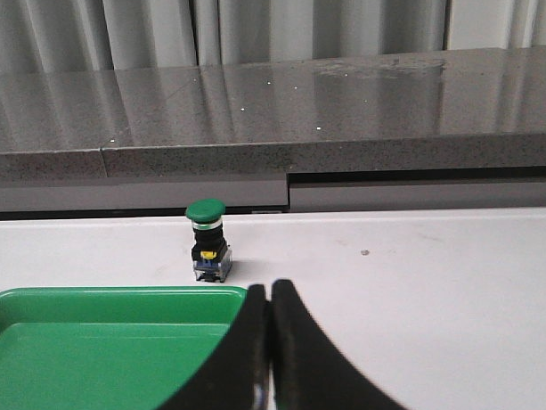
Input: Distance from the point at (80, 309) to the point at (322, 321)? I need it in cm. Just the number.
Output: 21.7
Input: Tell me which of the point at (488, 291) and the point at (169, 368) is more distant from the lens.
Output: point at (488, 291)
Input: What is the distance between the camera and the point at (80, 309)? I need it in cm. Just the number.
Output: 39.7
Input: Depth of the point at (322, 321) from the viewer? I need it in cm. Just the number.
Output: 38.3
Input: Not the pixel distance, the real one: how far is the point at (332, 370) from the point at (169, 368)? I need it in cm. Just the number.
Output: 30.3
